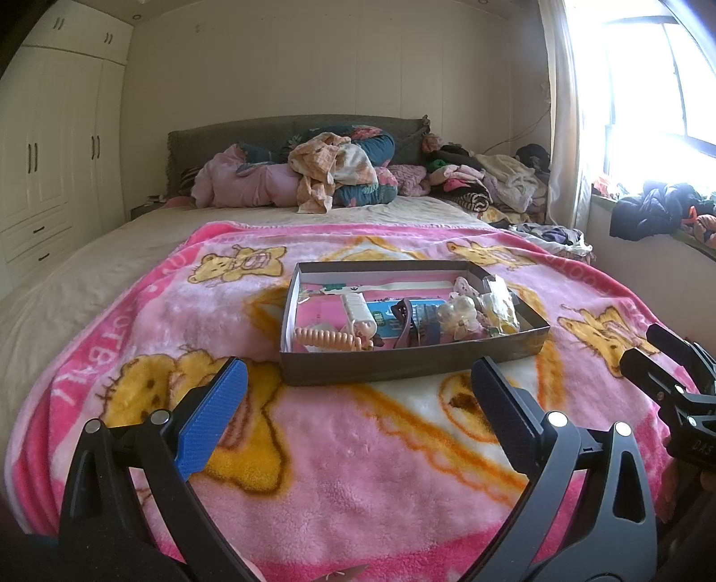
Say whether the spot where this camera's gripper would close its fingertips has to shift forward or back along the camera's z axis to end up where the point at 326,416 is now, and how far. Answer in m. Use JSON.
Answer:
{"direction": "forward", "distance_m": 0.080}

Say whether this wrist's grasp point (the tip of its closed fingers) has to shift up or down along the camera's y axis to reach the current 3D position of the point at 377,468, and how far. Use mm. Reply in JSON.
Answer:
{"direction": "down", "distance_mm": 98}

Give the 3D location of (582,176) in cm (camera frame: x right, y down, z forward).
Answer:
(151.3, -73.0, 127.7)

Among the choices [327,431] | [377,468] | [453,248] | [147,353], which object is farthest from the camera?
[453,248]

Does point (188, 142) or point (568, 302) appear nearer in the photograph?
point (568, 302)

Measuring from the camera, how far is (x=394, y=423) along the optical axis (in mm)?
204

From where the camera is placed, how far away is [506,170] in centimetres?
160.7

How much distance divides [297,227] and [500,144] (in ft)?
7.636

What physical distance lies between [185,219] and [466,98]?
2425 millimetres

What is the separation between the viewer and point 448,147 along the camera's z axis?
1863 millimetres

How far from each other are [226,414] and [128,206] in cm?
305.2

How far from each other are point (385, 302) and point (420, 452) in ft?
0.773

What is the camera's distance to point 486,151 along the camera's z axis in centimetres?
208.9

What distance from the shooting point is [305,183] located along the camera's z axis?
1.181 meters

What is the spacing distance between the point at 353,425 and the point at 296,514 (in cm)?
8.9

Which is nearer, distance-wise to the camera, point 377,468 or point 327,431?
point 377,468

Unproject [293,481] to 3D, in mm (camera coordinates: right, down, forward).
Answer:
(-44, 138, 154)

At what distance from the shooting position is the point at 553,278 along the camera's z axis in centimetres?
49.0

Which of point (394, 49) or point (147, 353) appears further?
point (394, 49)

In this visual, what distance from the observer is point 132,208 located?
197.9 cm

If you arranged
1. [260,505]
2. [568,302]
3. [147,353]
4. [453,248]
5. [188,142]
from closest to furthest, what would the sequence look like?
[260,505] < [147,353] < [568,302] < [453,248] < [188,142]

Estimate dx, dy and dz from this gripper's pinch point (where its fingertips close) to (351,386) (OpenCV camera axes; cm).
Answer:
(-0.5, 5.9, 11.4)

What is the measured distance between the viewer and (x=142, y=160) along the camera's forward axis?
1.829m

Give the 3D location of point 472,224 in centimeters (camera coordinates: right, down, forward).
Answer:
(45.2, -23.6, 99.6)

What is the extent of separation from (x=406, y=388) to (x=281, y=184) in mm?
1189

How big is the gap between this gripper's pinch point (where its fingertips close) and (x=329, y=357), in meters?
0.108

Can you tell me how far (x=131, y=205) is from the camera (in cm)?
197.9
